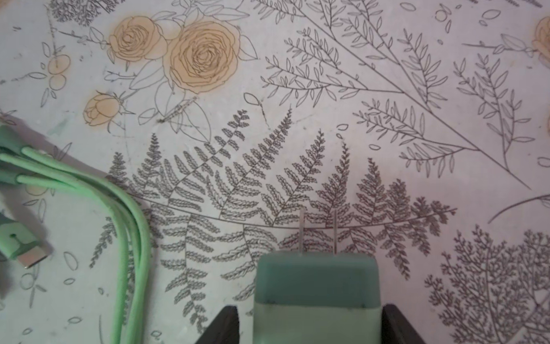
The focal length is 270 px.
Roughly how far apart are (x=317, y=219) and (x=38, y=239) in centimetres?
12.9

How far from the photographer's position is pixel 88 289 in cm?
13.0

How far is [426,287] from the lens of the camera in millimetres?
100

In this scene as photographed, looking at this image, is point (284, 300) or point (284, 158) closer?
point (284, 300)

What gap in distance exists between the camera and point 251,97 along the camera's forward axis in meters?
0.134

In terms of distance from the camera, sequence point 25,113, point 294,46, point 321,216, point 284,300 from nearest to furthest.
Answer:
point 284,300
point 321,216
point 294,46
point 25,113

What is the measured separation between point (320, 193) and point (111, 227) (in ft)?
0.316

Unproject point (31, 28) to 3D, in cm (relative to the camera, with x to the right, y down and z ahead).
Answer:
(-13.6, -7.6, 17.1)

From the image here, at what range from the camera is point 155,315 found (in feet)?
0.397

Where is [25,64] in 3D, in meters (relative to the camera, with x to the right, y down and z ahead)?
(-0.134, -0.055, 0.166)

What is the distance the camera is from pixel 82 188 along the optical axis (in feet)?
0.437

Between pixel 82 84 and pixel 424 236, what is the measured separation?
0.182 metres

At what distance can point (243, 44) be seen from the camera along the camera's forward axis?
142 mm

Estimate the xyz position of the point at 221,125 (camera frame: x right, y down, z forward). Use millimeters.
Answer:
(-25, -21, 134)

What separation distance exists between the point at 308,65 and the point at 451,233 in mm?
96

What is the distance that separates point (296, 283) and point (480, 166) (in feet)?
0.297

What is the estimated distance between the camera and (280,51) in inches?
5.38

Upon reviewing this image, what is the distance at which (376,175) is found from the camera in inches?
4.48

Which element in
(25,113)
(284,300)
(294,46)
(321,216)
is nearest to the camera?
(284,300)

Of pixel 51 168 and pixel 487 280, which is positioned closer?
pixel 487 280

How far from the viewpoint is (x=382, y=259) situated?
0.349ft

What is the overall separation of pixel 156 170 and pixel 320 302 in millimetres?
95
